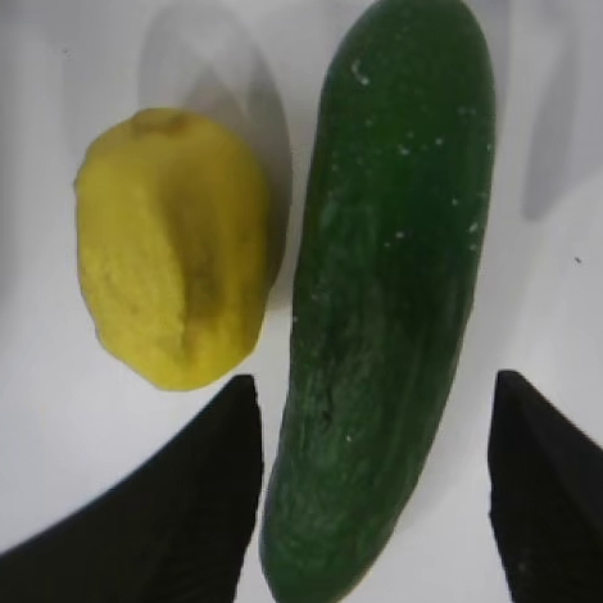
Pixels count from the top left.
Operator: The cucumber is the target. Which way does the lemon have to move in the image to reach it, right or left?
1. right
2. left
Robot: 1. right
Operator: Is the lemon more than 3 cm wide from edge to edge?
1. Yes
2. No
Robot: 1. Yes
